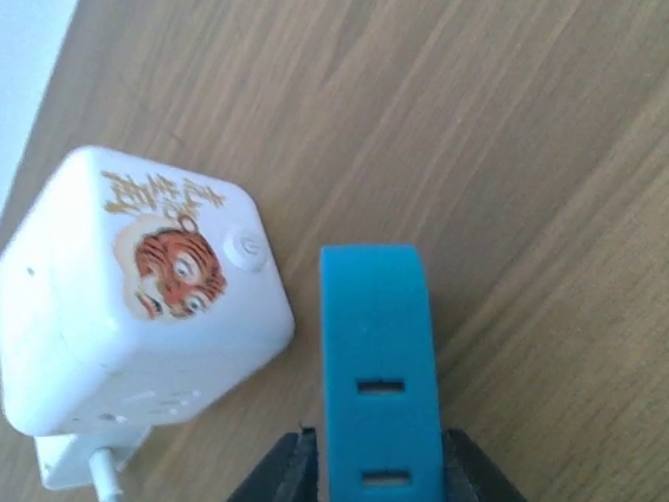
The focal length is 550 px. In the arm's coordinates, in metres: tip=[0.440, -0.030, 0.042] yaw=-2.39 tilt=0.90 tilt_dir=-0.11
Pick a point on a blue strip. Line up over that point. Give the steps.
Blue strip: pixel (379, 368)
Spot straight below the gripper: (462, 447)
Offset right in the picture ~ 0.012 m (as if seen from straight overhead; perspective puts the point's pixel left of the landing spot)
Offset up in the picture ~ 0.016 m
Picture right, in the arm's axes = (cos(yaw), sin(yaw)) = (cos(-2.39), sin(-2.39)) = (-0.731, -0.683)
Picture up, in the arm's axes = (-sin(yaw), cos(yaw)) = (0.683, -0.731)
Move = offset right * picture right + offset up * picture up = 0.012 * (-0.731, -0.683) + 0.016 * (0.683, -0.731) = (0.002, -0.020) m
Goal = tip + move = (0.440, -0.030) + (0.002, -0.020) = (0.442, -0.050) m
Distance to move = sqrt(0.002**2 + (-0.020)**2) = 0.02010 m
Lined up before the move (within 0.02 m)? 0.02010 >= 0.02, so no
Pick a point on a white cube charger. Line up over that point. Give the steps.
White cube charger: pixel (142, 303)
Spot straight below the gripper: (462, 447)
Offset right in the picture ~ -0.050 m
Offset up in the picture ~ 0.032 m
Picture right, in the arm's axes = (cos(yaw), sin(yaw)) = (cos(-2.39), sin(-2.39)) = (-0.731, -0.683)
Picture up, in the arm's axes = (-sin(yaw), cos(yaw)) = (0.683, -0.731)
Move = offset right * picture right + offset up * picture up = -0.050 * (-0.731, -0.683) + 0.032 * (0.683, -0.731) = (0.058, 0.011) m
Goal = tip + move = (0.440, -0.030) + (0.058, 0.011) = (0.498, -0.019) m
Distance to move = sqrt(0.058**2 + 0.011**2) = 0.059 m
Lined up before the move (within 0.02 m)? 0.059 >= 0.02, so no
